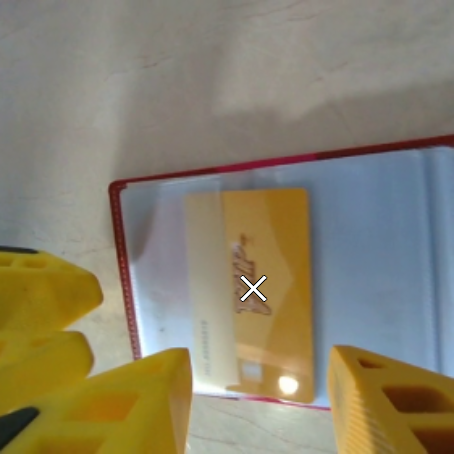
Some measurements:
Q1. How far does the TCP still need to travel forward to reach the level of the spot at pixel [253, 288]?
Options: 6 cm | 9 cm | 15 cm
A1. 6 cm

